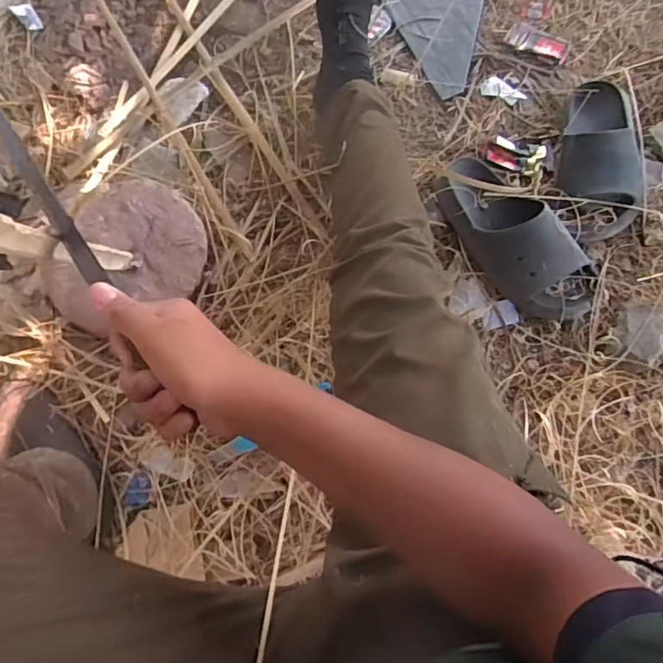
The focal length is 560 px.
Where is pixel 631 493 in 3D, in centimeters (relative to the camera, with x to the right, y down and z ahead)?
(36.6, 19.4, 68.6)

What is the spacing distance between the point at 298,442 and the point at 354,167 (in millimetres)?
447

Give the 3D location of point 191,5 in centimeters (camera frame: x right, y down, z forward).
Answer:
(-24.7, -57.9, 94.6)

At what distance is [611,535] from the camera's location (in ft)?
2.185

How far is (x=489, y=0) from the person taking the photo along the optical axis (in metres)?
0.922

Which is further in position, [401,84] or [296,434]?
[401,84]

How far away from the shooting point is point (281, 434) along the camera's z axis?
380mm

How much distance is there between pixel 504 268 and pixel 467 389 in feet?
1.051

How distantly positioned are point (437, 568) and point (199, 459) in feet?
1.550

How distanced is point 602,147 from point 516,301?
0.252 m

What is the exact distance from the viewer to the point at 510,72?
0.876m

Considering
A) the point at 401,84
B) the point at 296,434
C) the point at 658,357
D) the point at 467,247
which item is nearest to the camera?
the point at 296,434

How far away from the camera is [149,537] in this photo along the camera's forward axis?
0.750 meters

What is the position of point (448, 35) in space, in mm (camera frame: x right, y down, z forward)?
(200, -508, 899)

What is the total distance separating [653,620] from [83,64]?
1047 millimetres

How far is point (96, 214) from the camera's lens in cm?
74.7

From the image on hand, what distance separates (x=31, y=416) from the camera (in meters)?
0.749

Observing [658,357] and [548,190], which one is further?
[548,190]

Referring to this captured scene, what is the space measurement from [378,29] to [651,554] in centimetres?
88.1

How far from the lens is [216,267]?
2.672 ft

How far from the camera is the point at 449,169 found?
0.808m

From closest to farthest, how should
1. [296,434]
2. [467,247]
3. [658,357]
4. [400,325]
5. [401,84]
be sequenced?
[296,434] → [400,325] → [658,357] → [467,247] → [401,84]

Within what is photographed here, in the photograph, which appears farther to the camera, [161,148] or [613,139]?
[161,148]
